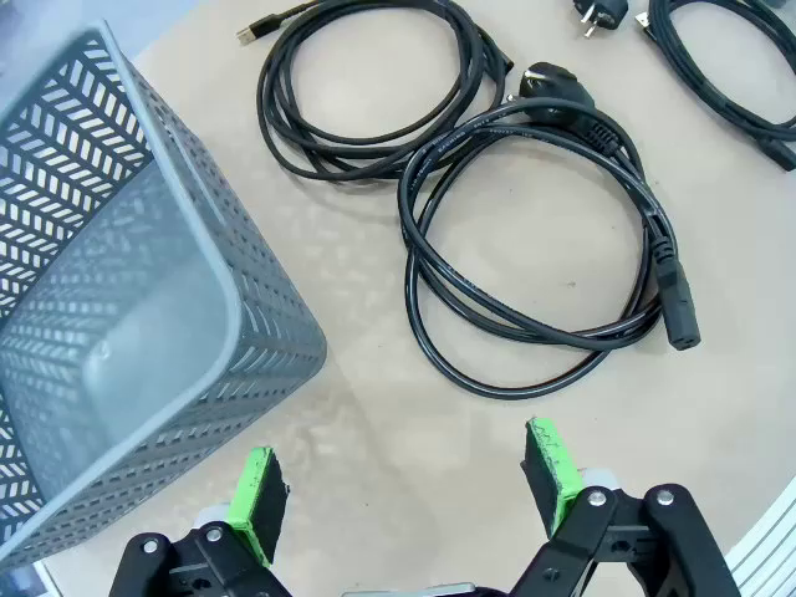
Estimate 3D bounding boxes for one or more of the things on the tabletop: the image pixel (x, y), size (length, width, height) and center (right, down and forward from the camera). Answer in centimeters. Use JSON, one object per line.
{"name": "coiled black power cable", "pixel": [661, 286], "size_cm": [15.6, 15.2, 3.8], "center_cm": [7.3, -3.2, 22.5]}

